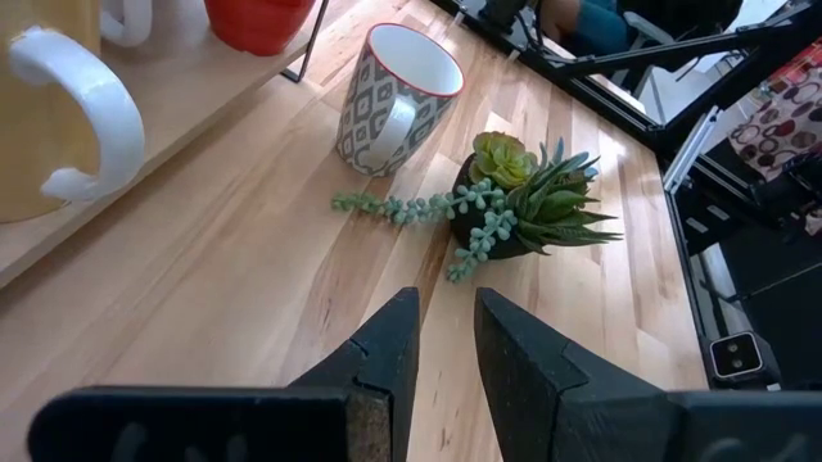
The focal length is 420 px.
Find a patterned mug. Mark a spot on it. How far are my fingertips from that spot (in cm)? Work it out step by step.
Where the fingertips would meet: pixel (452, 307), depth ~ 11.0 cm
Patterned mug: pixel (391, 95), depth ~ 29.7 cm
Ahead = object depth - fingertip depth = 29.7 - 11.0 = 18.7 cm
Right of the fingertips ~ -2.6 cm
Down from the fingertips ~ -11.9 cm
Total distance = sqrt(ahead**2 + right**2 + down**2) = sqrt(18.7**2 + (-2.6)**2 + (-11.9)**2) = 22.3 cm
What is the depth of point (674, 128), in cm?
70.4
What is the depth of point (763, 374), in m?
0.394
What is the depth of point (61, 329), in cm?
21.0
